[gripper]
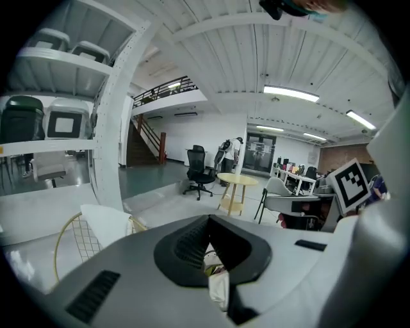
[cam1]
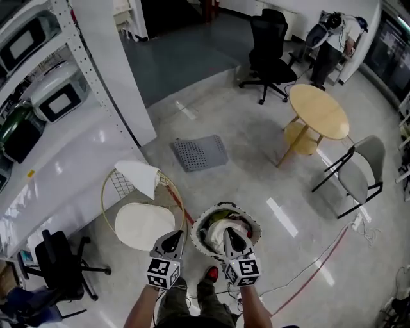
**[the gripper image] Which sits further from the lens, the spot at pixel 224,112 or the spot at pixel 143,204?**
The spot at pixel 224,112

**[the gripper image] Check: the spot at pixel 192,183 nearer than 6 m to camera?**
Yep

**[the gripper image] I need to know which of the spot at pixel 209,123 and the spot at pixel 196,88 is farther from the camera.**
The spot at pixel 209,123

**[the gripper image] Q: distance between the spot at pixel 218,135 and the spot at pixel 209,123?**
0.67 m

